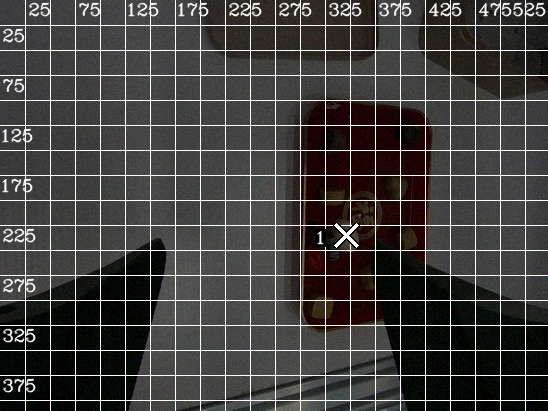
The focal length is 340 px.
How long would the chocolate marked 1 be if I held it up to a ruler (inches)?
Approximately 1.5 inches.
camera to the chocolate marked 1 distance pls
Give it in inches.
Approximately 14.1 inches.
